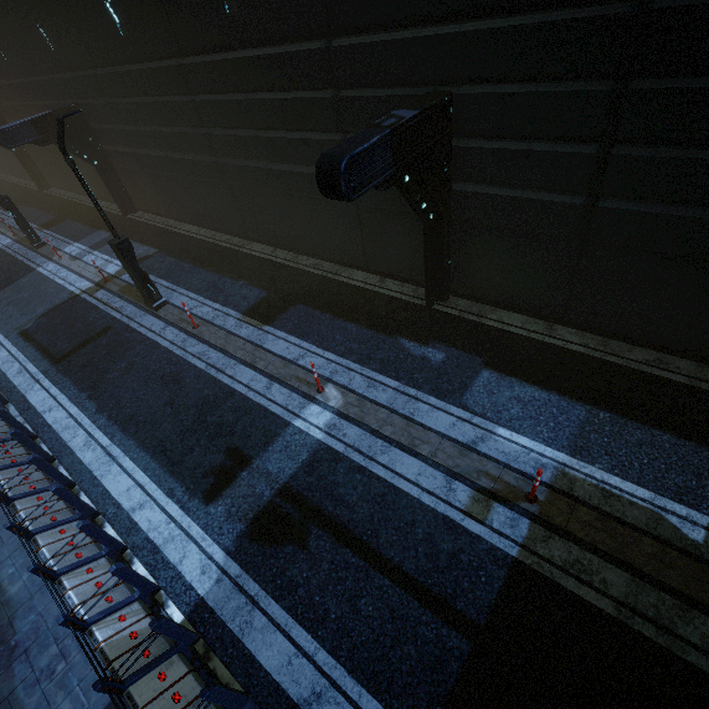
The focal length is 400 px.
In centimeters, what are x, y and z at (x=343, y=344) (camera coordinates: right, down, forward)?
(-31, -25, 1066)

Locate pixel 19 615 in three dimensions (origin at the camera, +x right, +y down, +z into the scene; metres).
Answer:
(-5.99, 4.66, 6.76)

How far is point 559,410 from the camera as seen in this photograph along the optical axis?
815cm

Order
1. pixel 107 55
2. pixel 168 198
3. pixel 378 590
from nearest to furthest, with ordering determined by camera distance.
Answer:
pixel 378 590 → pixel 107 55 → pixel 168 198

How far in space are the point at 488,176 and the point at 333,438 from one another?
651 cm

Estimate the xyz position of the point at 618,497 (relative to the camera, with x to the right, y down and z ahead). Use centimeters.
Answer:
(445, 242, 674)

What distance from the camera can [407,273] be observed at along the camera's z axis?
1217cm

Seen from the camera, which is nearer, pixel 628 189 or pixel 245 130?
pixel 628 189

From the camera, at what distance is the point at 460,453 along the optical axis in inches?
305

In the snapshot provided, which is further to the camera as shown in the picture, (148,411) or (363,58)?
(148,411)

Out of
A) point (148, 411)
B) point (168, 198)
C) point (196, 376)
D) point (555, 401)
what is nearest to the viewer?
point (555, 401)

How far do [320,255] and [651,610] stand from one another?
1238cm

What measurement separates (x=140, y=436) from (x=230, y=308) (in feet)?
16.4

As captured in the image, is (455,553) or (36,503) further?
(36,503)

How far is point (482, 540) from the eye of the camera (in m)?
6.55

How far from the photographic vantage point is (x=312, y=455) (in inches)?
326

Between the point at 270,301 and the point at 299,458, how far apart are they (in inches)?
242

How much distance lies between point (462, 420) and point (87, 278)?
16.0 metres

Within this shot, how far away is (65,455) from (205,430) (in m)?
3.54

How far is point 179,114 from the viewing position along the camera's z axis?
13.8m

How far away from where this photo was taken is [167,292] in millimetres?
14232

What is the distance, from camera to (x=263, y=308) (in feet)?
41.0

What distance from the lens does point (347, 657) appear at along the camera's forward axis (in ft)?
18.5
